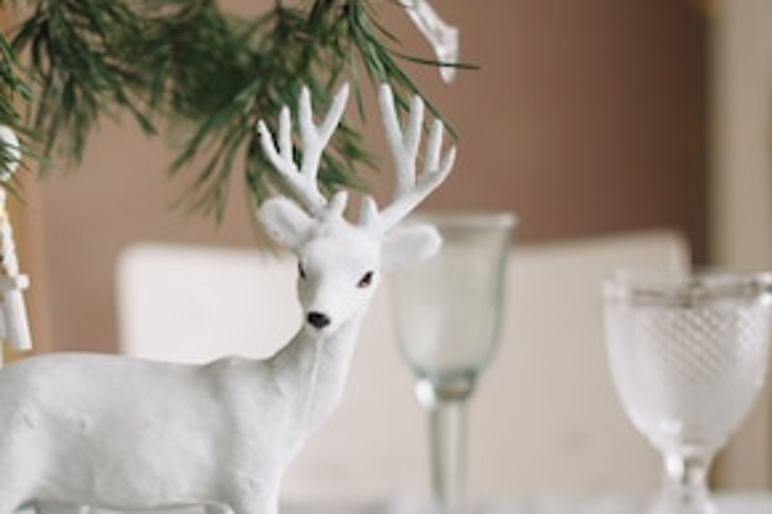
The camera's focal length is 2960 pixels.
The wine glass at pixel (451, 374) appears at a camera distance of 175 centimetres.
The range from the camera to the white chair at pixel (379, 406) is 235 centimetres.
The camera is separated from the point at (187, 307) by 237 centimetres.
